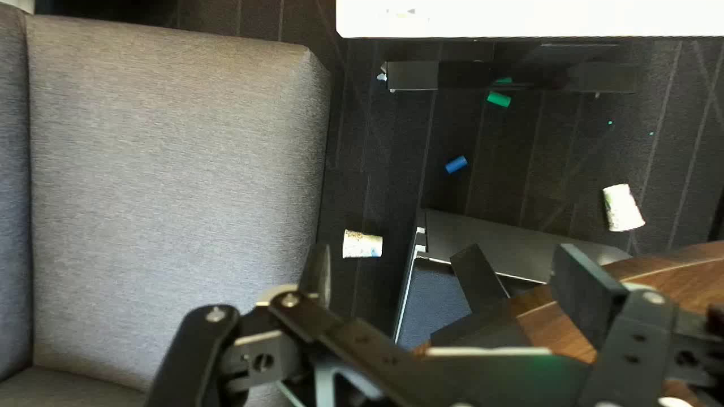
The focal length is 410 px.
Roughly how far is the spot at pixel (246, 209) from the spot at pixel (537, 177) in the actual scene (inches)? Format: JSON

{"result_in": 30.8}

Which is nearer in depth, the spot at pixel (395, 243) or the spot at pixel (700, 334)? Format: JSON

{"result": "spot at pixel (700, 334)"}

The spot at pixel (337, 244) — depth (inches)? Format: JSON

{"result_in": 49.4}

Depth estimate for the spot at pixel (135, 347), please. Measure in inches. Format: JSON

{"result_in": 39.2}

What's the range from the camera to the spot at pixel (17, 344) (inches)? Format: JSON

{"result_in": 39.3}

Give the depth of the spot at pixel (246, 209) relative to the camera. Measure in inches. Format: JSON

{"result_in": 35.2}

